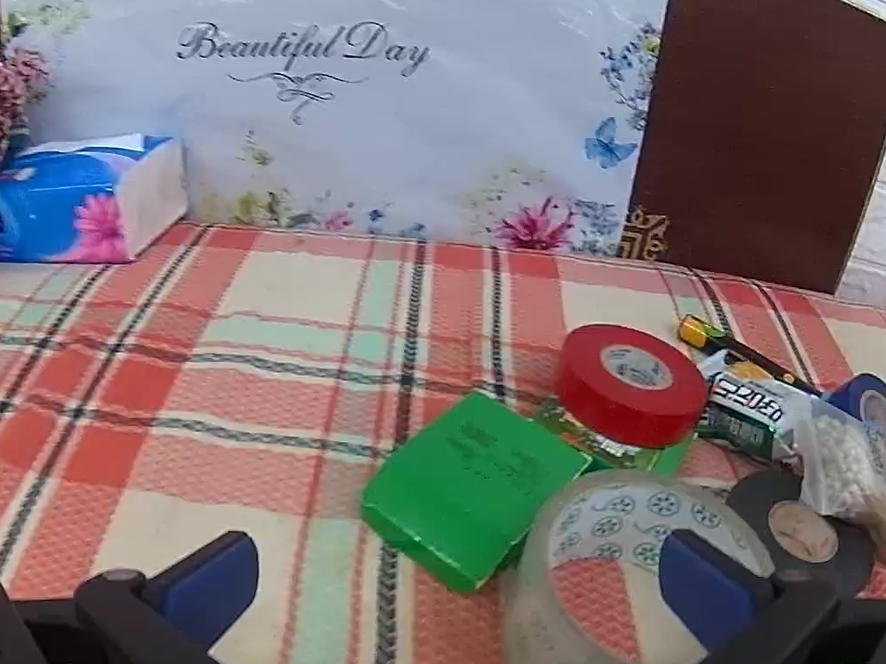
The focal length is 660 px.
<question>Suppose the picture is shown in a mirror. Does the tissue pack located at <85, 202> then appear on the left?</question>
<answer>no</answer>
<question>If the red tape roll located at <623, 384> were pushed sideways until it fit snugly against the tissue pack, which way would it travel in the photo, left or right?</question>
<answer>left</answer>
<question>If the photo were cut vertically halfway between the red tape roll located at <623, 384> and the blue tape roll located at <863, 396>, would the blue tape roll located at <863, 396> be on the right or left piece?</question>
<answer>right</answer>
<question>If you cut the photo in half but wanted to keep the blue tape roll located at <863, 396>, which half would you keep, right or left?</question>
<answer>right</answer>
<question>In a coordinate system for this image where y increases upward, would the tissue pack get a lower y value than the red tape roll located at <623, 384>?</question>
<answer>no</answer>
